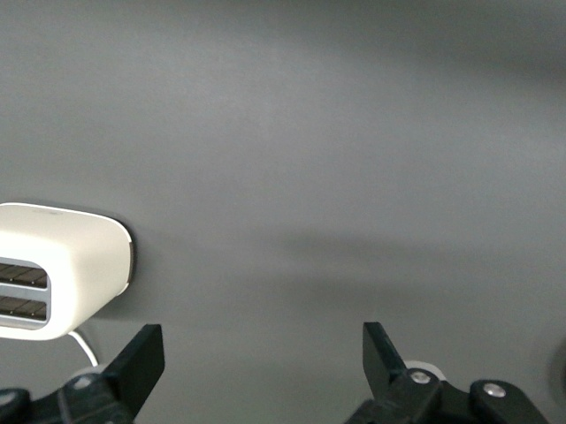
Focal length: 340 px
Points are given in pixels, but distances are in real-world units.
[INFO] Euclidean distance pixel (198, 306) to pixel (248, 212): 18.2 cm
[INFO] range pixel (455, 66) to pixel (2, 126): 68.4 cm
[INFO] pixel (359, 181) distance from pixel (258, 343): 31.8 cm
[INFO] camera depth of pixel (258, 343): 58.1 cm
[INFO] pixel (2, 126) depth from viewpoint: 51.7 cm
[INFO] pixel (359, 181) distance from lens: 52.7 cm
